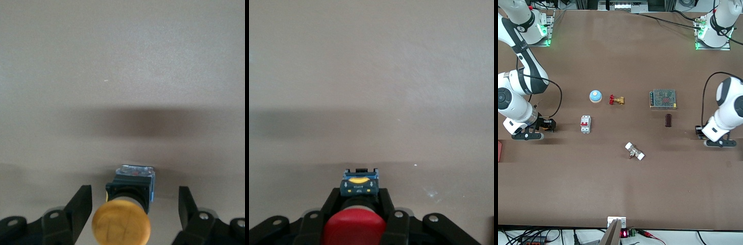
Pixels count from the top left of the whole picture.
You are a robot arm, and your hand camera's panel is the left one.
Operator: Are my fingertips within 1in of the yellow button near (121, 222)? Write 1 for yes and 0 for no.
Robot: 0
